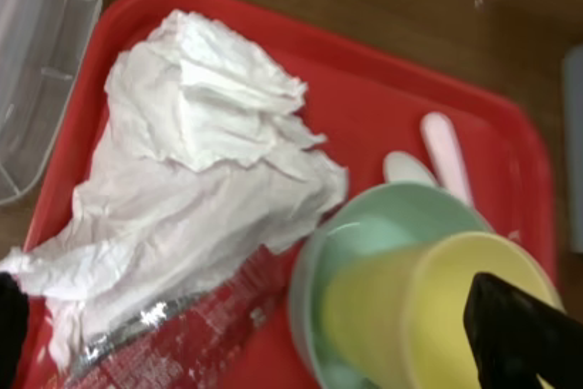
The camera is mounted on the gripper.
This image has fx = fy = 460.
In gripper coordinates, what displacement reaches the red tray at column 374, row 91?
Right: 8.2 cm, then down: 3.4 cm, then forward: 20.6 cm.

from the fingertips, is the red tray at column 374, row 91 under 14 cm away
No.

